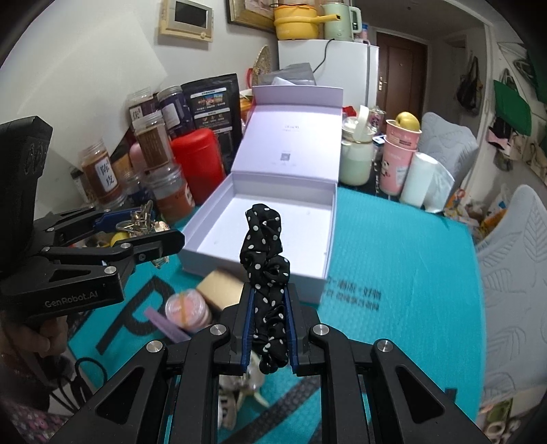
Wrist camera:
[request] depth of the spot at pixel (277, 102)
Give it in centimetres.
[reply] 46.5 centimetres.
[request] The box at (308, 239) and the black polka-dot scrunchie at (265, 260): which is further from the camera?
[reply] The box.
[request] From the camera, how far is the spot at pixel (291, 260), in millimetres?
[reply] 326 millimetres.
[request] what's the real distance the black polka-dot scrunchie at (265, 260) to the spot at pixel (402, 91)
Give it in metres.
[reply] 4.000 metres.
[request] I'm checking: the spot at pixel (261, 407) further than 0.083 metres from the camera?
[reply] Yep.
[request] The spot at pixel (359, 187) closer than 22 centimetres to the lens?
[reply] Nope.
